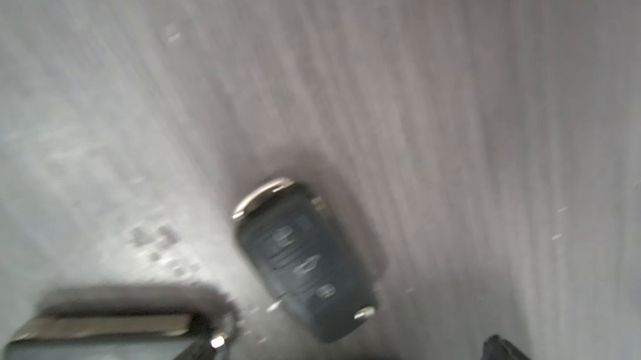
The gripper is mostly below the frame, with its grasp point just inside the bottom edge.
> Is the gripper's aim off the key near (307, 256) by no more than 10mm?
No
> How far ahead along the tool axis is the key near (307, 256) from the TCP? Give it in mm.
About 25mm
